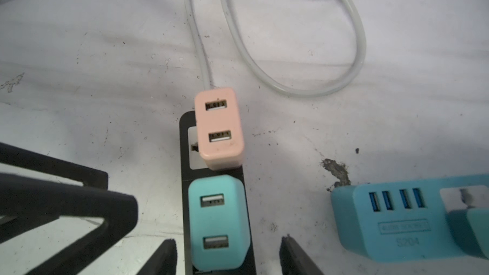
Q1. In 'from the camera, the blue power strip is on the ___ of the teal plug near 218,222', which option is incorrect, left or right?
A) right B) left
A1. B

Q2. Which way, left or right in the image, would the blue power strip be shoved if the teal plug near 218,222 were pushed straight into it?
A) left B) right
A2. B

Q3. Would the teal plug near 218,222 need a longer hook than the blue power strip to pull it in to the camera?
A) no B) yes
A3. A

